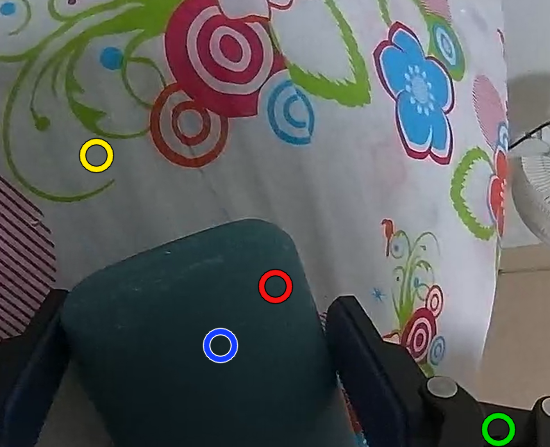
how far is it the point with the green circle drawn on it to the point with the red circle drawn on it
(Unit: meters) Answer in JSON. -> {"estimate_m": 0.064}
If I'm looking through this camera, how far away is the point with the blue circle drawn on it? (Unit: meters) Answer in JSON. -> {"estimate_m": 0.093}
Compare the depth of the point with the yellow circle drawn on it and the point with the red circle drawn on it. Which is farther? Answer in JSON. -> {"estimate": "point with the yellow circle drawn on it"}
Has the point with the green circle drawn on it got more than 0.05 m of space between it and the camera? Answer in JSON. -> {"estimate": true}
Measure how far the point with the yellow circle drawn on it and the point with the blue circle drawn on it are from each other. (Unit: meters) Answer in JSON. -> {"estimate_m": 0.075}
